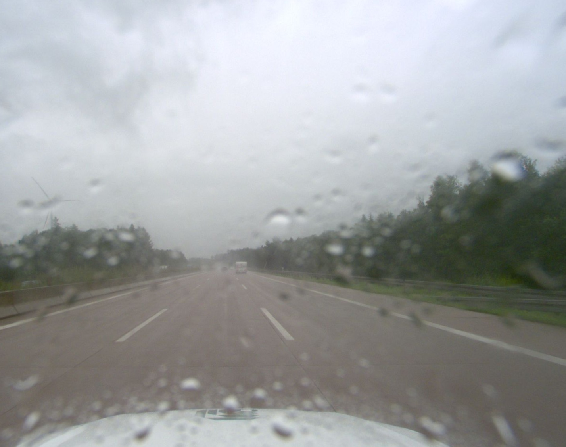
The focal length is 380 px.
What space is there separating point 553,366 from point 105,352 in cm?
717

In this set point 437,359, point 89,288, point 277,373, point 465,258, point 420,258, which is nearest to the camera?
point 277,373

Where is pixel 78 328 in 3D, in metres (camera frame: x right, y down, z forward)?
(-5.08, 2.54, 8.64)

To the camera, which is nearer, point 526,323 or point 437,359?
point 437,359

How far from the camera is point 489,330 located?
30.0ft

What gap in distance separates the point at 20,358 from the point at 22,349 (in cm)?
92

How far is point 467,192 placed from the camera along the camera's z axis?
54906mm

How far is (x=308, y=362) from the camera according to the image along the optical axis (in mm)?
6041

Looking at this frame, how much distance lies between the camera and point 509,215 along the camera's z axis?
133 ft

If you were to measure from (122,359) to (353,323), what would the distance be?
5875 millimetres

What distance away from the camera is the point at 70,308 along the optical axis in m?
13.0

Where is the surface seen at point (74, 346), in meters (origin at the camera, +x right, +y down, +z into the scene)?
(-4.04, 2.33, 6.70)

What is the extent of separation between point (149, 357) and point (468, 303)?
1222 centimetres

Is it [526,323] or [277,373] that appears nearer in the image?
[277,373]

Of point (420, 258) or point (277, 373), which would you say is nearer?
point (277, 373)

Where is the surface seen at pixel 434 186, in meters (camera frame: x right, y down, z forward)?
(20.18, -4.73, 58.37)

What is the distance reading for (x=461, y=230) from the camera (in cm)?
4518

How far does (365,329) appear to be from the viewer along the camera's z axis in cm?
925

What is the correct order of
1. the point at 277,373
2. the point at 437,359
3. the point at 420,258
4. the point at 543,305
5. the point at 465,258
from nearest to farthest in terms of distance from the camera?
the point at 277,373
the point at 437,359
the point at 543,305
the point at 465,258
the point at 420,258

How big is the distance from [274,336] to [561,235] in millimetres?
34646

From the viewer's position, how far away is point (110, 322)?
32.4 ft

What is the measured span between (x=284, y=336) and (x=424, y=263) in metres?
48.5

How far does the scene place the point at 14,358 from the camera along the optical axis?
222 inches
